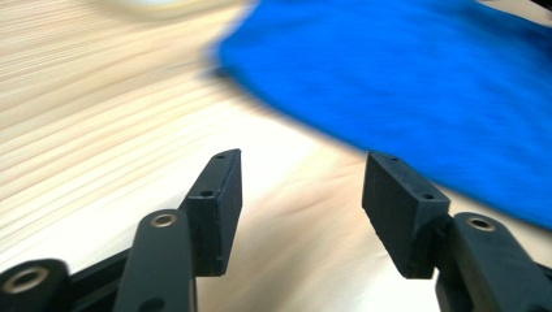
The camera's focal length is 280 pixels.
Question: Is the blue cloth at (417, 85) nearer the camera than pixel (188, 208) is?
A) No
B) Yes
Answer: A

